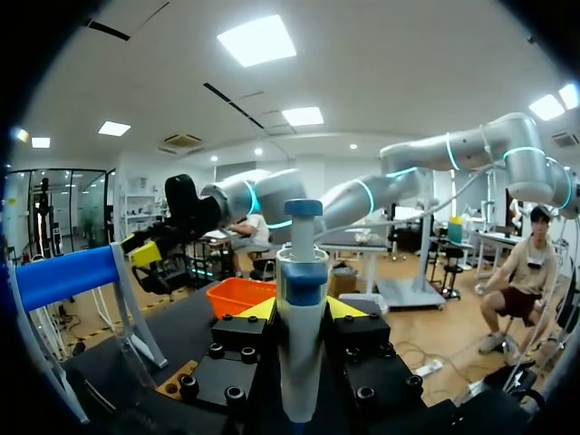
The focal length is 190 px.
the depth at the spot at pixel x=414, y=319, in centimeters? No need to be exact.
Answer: 154 centimeters
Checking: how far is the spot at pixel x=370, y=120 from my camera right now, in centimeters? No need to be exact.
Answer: 281 centimeters
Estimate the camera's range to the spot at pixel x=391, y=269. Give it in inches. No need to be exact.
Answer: 124 inches
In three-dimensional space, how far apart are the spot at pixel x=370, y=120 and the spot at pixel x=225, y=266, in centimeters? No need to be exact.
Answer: 339 centimeters
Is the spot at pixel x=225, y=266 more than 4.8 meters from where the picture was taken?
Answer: Nope
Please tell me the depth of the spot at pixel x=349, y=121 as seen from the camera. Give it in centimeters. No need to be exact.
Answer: 300 centimeters
